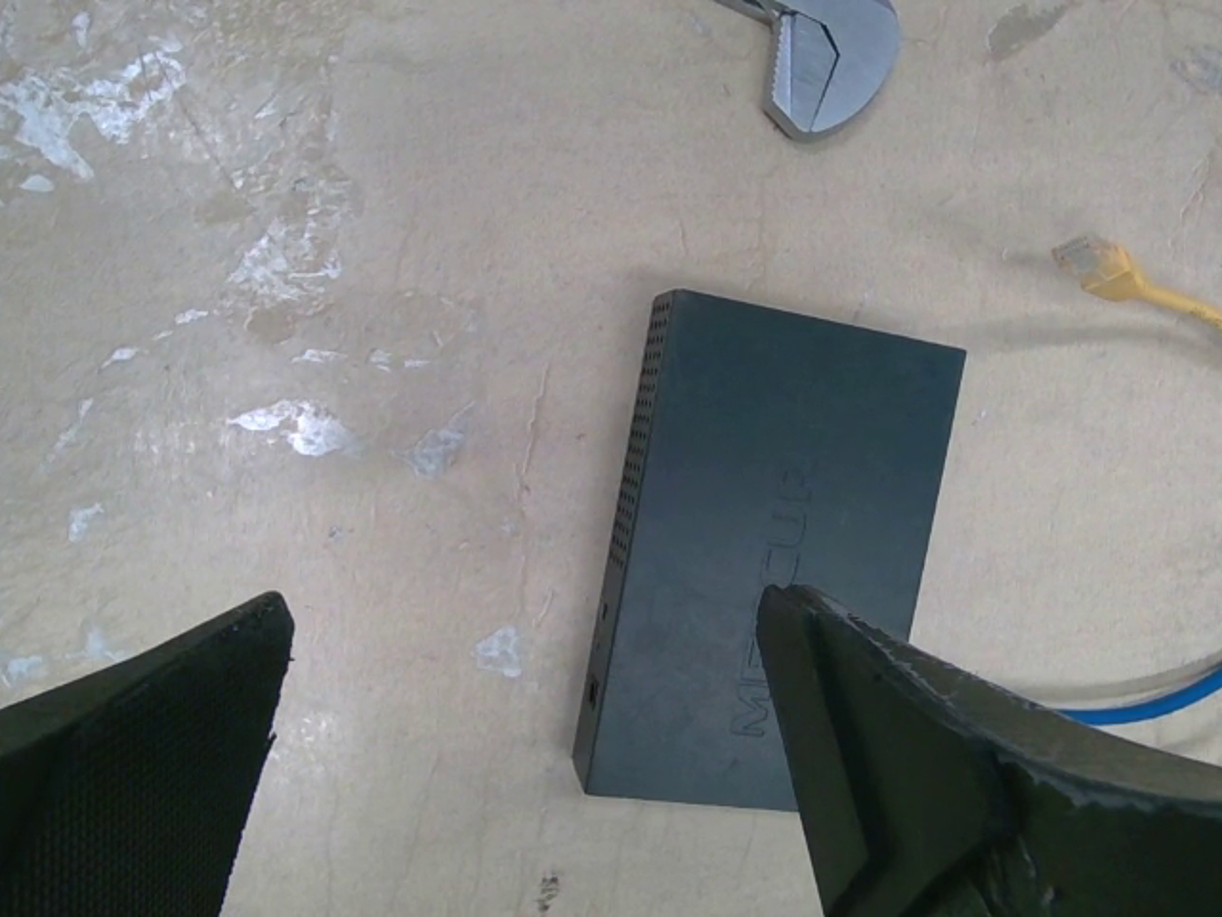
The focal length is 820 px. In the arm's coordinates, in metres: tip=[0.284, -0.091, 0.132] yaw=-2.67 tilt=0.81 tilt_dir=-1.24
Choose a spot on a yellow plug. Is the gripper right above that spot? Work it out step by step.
Yellow plug: at (1091, 258)
Going straight down, the gripper lands at: (499, 524)
Gap right in the picture ≈ 0.214 m
Gap up in the picture ≈ 0.096 m
Picture right, in the arm's axes = (cos(yaw), sin(yaw)) = (cos(-2.67), sin(-2.67)) = (-0.891, -0.454)
Picture up, in the arm's axes = (-sin(yaw), cos(yaw)) = (0.454, -0.891)
Move = gap right × picture right + gap up × picture up = 0.214 × (-0.891, -0.454) + 0.096 × (0.454, -0.891) = (-0.147, -0.183) m
New position = tip + move = (0.284, -0.091) + (-0.147, -0.183) = (0.137, -0.274) m
Distance to move = √((-0.147)² + (-0.183)²) = 0.235 m
Lined up (within 0.02 m)? 0.235 ≥ 0.02, so no
